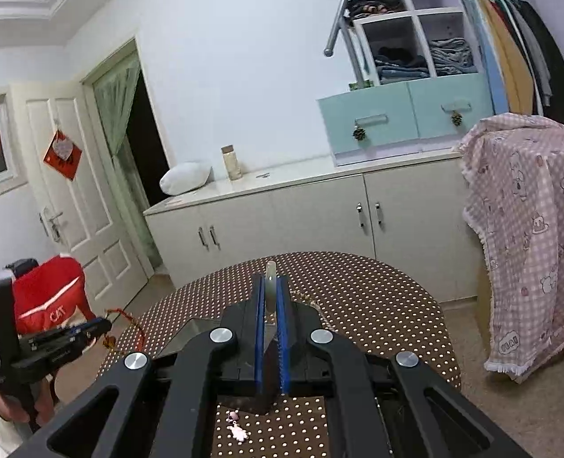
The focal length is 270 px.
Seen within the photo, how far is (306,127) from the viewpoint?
4.598 feet

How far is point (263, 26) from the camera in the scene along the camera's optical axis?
47.78 inches

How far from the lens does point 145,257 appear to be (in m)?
2.374

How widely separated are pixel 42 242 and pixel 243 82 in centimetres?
165.9

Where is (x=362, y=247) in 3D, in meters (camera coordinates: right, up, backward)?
(0.330, -0.076, -1.095)

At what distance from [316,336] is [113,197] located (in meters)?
2.507

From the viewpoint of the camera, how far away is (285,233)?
1171 mm

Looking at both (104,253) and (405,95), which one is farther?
(104,253)

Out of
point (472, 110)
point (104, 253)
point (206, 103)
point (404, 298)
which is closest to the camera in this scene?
point (404, 298)

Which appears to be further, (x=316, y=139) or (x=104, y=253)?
(x=104, y=253)

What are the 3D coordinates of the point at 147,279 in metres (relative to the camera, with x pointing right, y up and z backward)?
(-1.262, -0.490, -2.354)

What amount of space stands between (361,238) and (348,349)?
41.39 inches

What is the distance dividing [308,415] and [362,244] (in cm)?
90.2

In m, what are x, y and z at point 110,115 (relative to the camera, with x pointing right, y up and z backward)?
(-1.477, 0.972, -1.891)

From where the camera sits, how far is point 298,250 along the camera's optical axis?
118.5 centimetres

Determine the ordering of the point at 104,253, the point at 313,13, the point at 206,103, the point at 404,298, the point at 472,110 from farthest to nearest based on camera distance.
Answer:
the point at 104,253 → the point at 206,103 → the point at 313,13 → the point at 472,110 → the point at 404,298

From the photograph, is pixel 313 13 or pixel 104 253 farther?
pixel 104 253

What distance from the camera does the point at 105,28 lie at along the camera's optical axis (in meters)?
1.425

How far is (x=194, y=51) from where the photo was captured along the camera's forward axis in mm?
1372

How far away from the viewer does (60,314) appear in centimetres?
78.5

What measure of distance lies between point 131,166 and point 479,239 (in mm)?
2787

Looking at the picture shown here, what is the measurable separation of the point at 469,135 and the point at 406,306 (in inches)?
31.50

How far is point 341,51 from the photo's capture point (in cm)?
117.3
